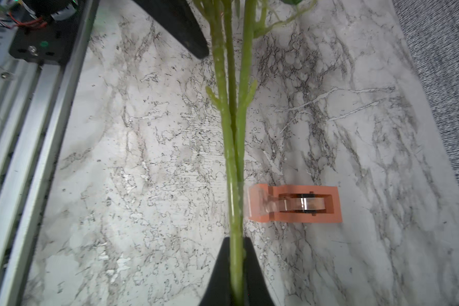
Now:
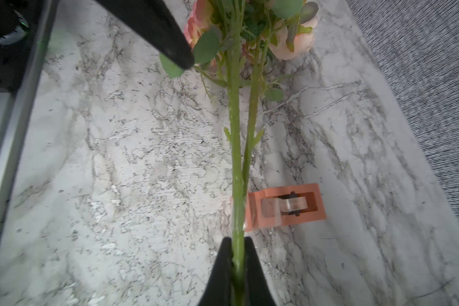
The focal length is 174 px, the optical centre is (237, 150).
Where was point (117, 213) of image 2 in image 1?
[146, 187]
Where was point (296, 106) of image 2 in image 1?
[323, 106]
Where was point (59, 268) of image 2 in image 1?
[95, 228]
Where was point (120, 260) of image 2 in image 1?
[145, 230]
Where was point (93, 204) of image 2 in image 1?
[125, 176]
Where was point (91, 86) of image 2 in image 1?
[129, 66]
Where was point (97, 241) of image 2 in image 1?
[126, 210]
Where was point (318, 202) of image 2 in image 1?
[336, 205]
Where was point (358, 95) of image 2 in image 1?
[390, 102]
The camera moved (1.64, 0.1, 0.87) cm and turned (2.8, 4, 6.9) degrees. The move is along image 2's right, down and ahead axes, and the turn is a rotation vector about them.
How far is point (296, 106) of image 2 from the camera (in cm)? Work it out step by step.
In image 1: (323, 106)
Lens distortion: small
Without the rotation = (323, 106) rotated by (-2.8, -4, -6.9) degrees = (302, 107)
Disparity in x = 302 - 296 = 6 px, too small to triangulate
Depth by eye: about 35.7 cm
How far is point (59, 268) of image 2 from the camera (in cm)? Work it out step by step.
In image 1: (95, 228)
Lens distortion: small, but non-square pixels can throw off triangulation
Depth by eye: about 19.7 cm
